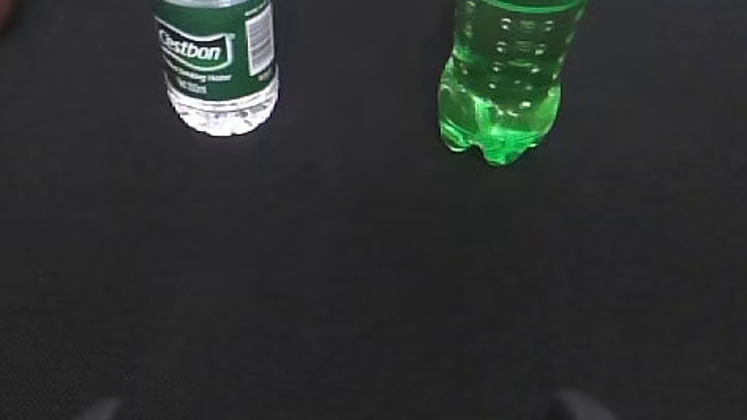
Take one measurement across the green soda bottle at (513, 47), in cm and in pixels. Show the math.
Physical span ≈ 4.2 cm
Opposite edges: (452, 36), (564, 57)
Span in pixels = √((564 - 452)² + (57 - 36)²) = 114 px
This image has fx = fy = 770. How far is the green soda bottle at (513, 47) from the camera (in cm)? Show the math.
Depth = focal length · physical span / span in pixels = 770 · 4.2 / 114 = 28.4 cm
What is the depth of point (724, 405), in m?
0.26
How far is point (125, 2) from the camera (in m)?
0.41
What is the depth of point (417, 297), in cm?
28.9
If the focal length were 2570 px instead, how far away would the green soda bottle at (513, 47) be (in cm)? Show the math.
Depth = focal length · physical span / span in pixels = 2570 · 4.2 / 114 = 94.7 cm
